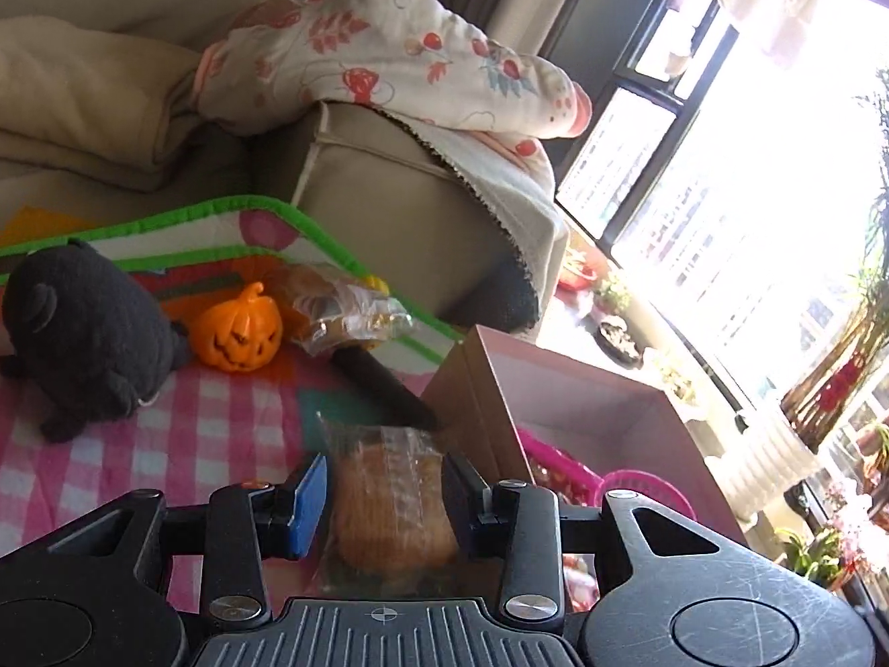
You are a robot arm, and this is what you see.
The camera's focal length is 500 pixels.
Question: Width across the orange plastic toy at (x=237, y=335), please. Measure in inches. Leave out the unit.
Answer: 2.1

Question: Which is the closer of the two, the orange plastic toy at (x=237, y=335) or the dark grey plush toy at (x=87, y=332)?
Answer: dark grey plush toy

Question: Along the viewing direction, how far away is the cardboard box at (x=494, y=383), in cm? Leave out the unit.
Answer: 26.7

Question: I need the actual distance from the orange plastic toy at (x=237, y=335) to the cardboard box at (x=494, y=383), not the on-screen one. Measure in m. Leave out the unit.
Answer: 0.143

